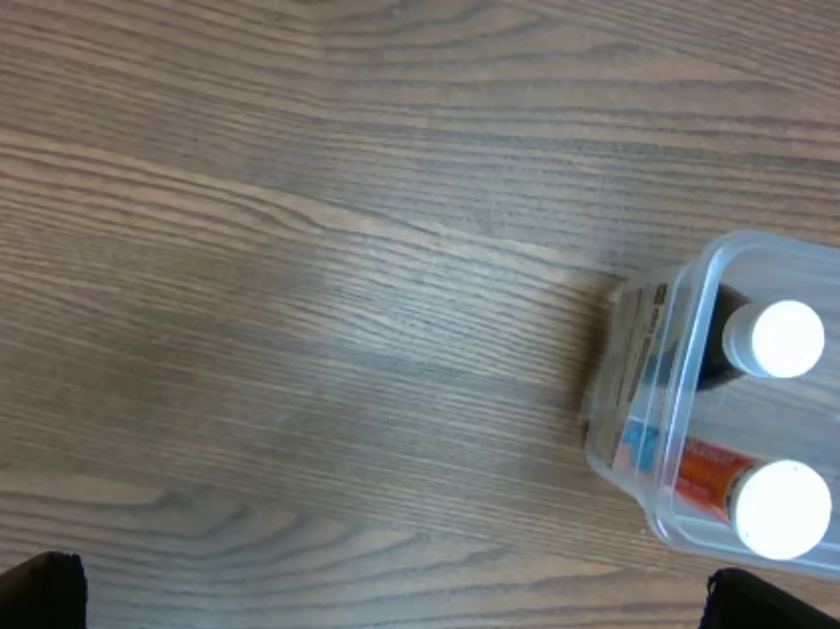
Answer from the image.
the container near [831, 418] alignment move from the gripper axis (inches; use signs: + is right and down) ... +10.0, +4.8
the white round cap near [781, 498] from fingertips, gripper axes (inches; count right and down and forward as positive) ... +5.2, +2.6, +4.1
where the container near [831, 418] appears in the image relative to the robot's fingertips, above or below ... above
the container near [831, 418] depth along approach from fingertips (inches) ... 9.9
